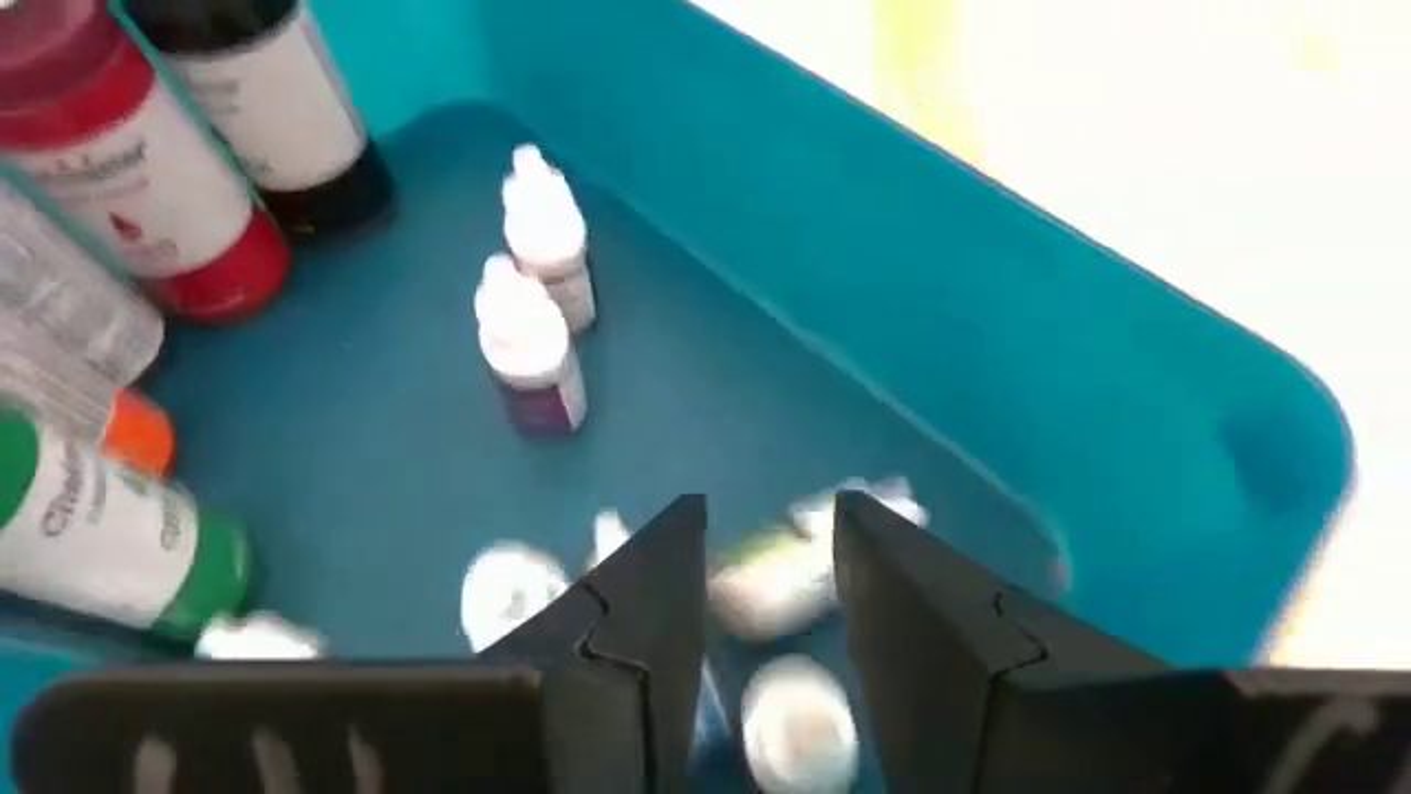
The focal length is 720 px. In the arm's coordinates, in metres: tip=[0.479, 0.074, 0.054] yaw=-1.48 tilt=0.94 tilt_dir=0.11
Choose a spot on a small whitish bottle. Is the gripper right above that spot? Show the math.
Small whitish bottle: pixel (777, 578)
Going straight down, the gripper lands at: (768, 598)
Error right in the image ≈ 0.001 m
Error up in the image ≈ 0.004 m
Image right, in the arm's axes = (cos(yaw), sin(yaw)) = (cos(-1.48), sin(-1.48)) = (0.091, -0.996)
Image up, in the arm's axes = (-sin(yaw), cos(yaw)) = (0.996, 0.091)
Move = error right × image right + error up × image up = 0.001 × (0.091, -0.996) + 0.004 × (0.996, 0.091) = (0.004, -0.001) m
Goal = tip + move = (0.479, 0.074) + (0.004, -0.001) = (0.483, 0.073) m
Distance to move = √(0.004² + (-0.001)²) = 0.004 m
Lined up (within 0.02 m)? 0.004 < 0.02, so yes
